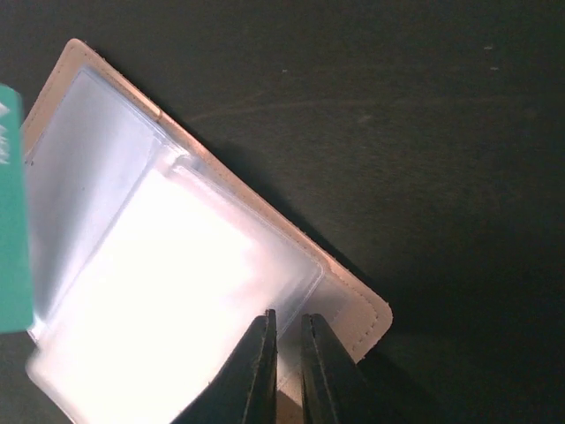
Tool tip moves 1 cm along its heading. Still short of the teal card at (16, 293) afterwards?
yes

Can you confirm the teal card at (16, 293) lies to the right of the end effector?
no

